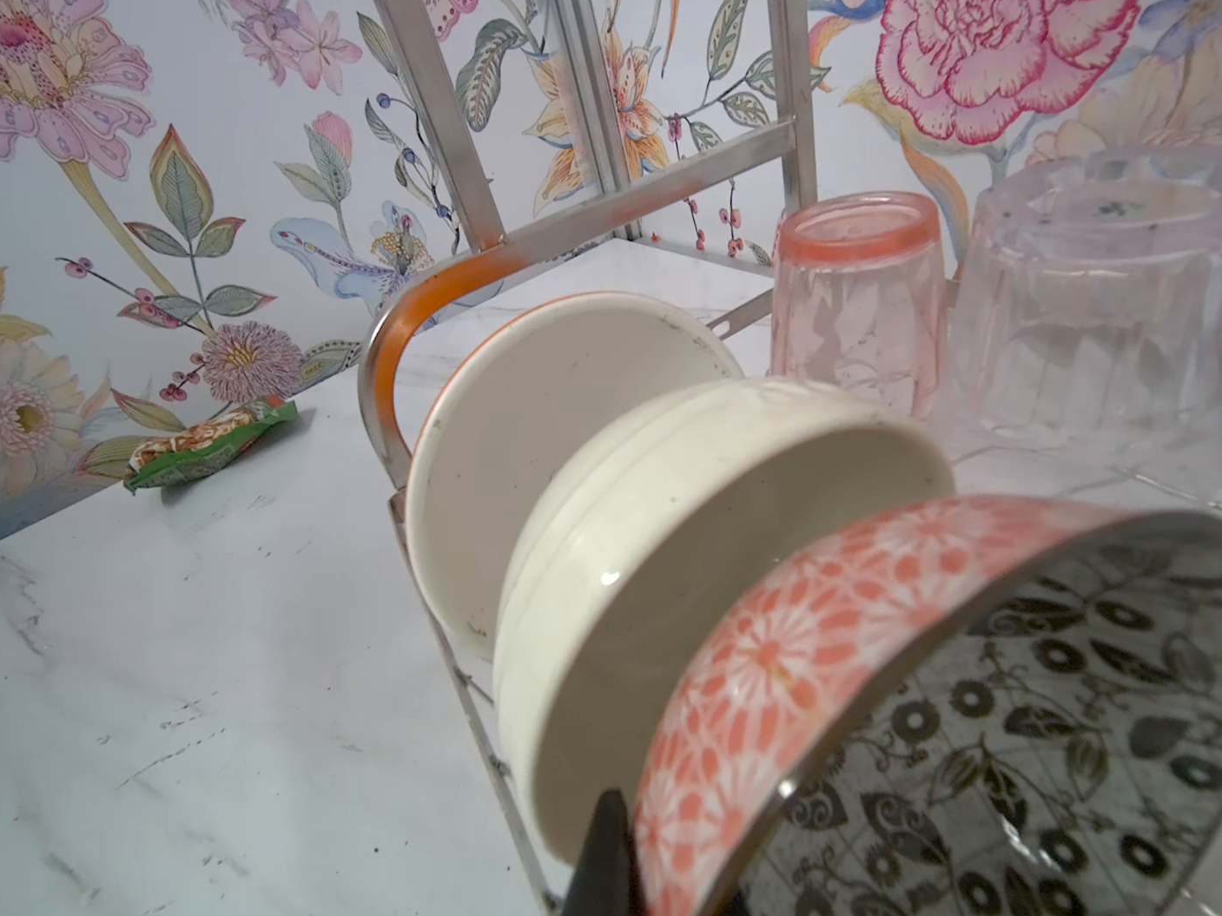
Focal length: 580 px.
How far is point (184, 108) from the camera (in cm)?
50.9
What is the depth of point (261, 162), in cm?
55.2
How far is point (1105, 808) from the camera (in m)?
0.121
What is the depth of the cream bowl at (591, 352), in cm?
15.4
